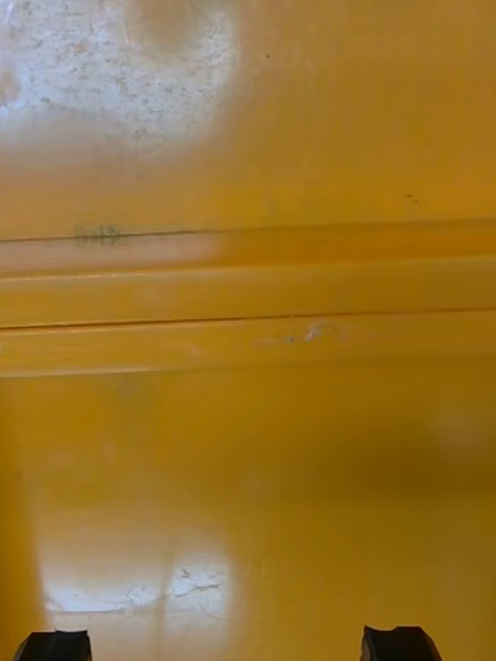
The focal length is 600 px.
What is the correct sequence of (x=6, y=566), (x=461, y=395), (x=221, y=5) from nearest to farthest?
(x=221, y=5), (x=461, y=395), (x=6, y=566)

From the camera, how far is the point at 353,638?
0.277m

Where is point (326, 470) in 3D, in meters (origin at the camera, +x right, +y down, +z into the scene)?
(0.034, 0.060, 0.255)

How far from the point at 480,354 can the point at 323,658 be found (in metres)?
0.186

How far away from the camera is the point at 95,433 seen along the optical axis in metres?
0.251

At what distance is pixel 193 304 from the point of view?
170 mm

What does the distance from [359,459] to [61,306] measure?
0.145 metres

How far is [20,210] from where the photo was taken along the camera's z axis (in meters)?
0.229

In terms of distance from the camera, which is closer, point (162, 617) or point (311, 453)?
point (311, 453)

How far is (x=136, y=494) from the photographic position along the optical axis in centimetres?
25.8

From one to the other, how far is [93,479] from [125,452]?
20mm

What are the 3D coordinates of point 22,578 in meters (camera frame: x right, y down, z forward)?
(-0.106, 0.116, 0.269)

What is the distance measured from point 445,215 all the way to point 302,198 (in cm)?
5.4

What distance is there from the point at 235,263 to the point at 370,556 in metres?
0.165

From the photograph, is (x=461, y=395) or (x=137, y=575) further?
(x=137, y=575)

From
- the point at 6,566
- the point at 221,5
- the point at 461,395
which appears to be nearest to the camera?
the point at 221,5

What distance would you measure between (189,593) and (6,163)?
201mm

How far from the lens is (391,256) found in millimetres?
172

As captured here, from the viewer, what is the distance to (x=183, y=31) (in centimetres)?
21.5

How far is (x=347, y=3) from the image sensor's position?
0.213m

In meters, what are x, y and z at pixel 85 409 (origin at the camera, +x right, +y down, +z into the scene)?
(-0.068, 0.033, 0.248)

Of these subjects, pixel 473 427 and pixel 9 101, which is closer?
pixel 9 101

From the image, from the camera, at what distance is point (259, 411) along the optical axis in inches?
9.76
